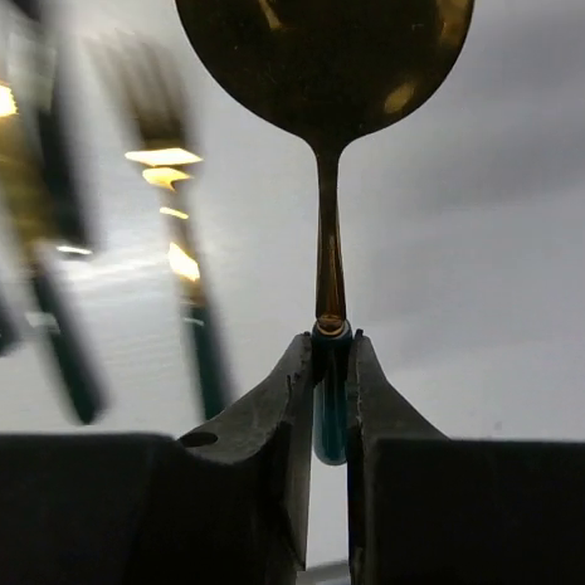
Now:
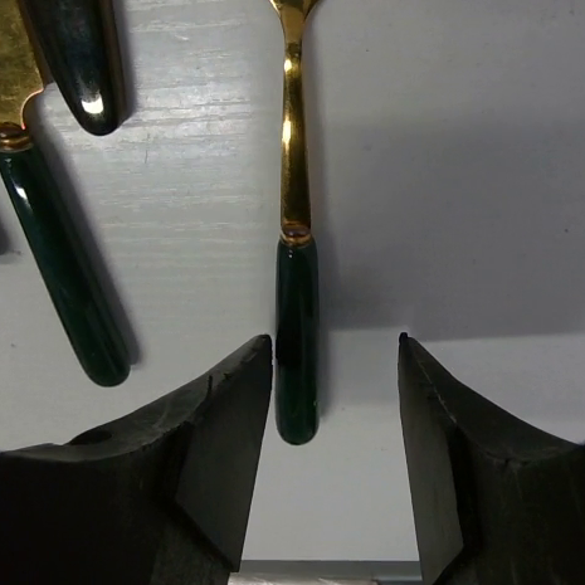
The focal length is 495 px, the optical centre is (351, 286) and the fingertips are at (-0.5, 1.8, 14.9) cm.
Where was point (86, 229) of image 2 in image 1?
[75, 324]
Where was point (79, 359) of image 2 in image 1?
[67, 408]
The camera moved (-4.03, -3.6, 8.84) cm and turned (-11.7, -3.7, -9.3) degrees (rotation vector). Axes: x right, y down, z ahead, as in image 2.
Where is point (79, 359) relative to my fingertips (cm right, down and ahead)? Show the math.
Match in image 1: (67, 408)
Lens distortion: small
Without the rotation = (67, 408) rotated by (11.7, 3.7, 9.3) degrees = (106, 261)
Parallax in y = 261 − 359 = -98 px
Pixels from centre = 261 − 286 = -25 px
Depth = (focal length × move down − pixels from centre × move ahead) / parallax = (495 × (-3.6) − (-25) × 8.84) / (-98) = (-1782 − (-221)) / (-98) = -1561 / (-98) = 15.9 cm
Right of the camera = (x − centre x) × depth / focal length = (79 − 351) × 15.9 / 495 = -8.7 cm
Down from the camera = (y − centre y) × depth / focal length = (359 − 286) × 15.9 / 495 = 2.3 cm
Offset = (right, down, depth) − fingertips = (-8.7, 2.3, 15.9) − (-0.5, 1.8, 14.9) = (-8.2, 0.5, 1.0) cm
Between the fingers? no
